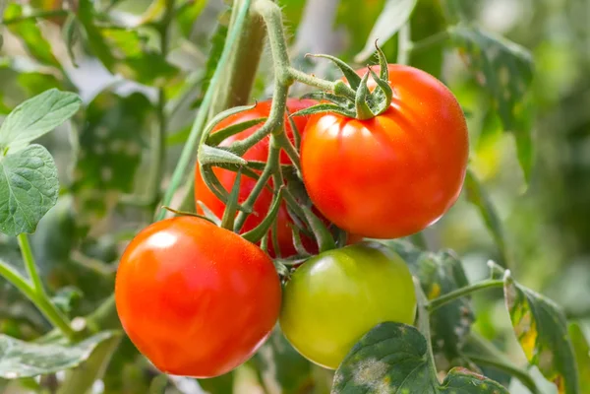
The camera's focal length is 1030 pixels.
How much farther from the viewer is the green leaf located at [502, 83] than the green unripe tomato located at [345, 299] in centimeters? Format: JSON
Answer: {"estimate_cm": 18.3}
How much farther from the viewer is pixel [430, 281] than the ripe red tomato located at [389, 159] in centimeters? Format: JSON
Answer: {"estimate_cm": 14.3}
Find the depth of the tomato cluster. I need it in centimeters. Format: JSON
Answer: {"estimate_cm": 41.9}
